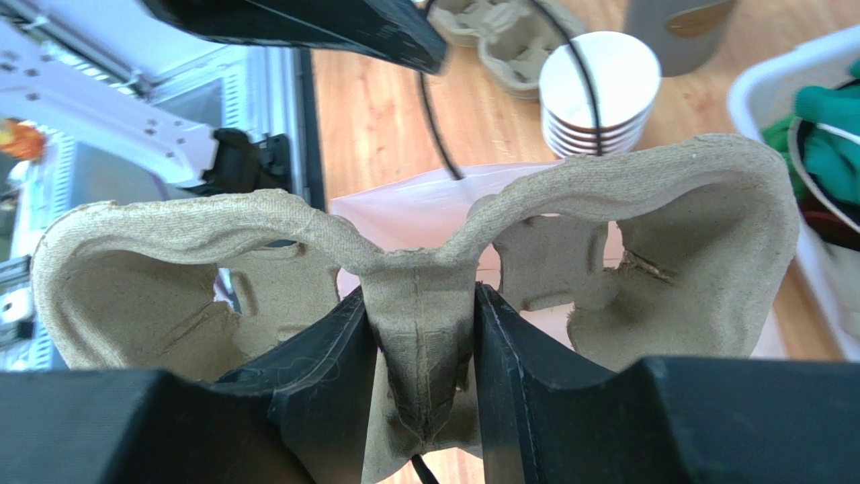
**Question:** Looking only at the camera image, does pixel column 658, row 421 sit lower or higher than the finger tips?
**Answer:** In the camera image, pixel column 658, row 421 appears lower than the finger tips.

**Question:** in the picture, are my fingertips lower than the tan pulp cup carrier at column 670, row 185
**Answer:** Yes.

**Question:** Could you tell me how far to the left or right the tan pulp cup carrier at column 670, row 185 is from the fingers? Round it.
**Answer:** Roughly 2 in right for the tan pulp cup carrier at column 670, row 185.

